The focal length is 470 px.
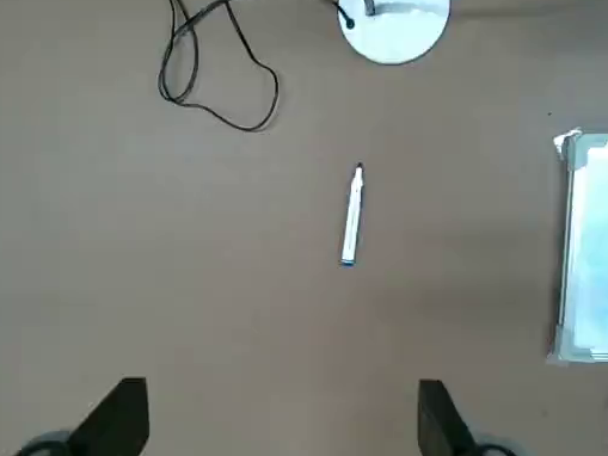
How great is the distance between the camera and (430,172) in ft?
1.997

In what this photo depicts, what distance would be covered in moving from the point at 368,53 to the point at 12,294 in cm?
61.3

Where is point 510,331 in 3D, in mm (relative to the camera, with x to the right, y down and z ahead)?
(278, 139, 615)

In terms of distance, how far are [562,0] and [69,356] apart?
0.827 m

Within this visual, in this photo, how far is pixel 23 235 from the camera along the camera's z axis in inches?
26.55

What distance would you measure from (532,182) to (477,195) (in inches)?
2.82

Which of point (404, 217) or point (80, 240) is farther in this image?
point (80, 240)

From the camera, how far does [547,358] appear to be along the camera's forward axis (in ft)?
2.012

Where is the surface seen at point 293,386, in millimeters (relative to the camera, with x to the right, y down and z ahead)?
(-15, 224, 652)

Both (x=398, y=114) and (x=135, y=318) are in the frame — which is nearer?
(x=398, y=114)

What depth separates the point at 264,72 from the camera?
2.035 ft

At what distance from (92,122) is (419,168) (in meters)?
0.454

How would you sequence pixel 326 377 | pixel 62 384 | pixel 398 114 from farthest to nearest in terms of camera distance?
pixel 62 384 → pixel 326 377 → pixel 398 114

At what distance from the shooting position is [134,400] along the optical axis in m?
0.129

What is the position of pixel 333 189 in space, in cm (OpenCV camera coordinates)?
(4.0, -5.2, 62.3)

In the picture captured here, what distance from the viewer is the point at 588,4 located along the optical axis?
57.2 centimetres

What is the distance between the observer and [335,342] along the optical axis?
640 mm

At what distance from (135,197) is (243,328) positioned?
0.782 feet

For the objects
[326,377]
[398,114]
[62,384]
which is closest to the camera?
[398,114]

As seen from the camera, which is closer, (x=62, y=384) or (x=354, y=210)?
(x=354, y=210)

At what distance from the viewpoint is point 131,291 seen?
66.5 cm

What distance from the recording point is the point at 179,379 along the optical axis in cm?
66.8

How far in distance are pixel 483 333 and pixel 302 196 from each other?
307 mm
